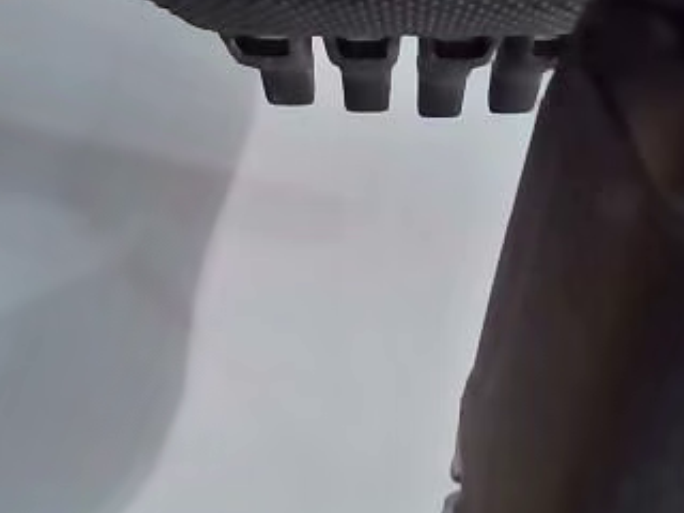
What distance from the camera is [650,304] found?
0.163 feet

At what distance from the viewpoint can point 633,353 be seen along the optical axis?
0.170 ft

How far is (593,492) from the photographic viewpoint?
5.8cm

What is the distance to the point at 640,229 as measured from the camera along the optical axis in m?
0.049

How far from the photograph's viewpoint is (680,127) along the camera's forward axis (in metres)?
0.046

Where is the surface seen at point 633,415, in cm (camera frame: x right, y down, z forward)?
(2.4, 1.3, 5.3)

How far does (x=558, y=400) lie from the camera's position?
0.192 ft

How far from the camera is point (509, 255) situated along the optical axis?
0.216 ft

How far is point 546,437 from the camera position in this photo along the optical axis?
0.199 ft

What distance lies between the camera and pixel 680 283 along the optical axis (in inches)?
1.88
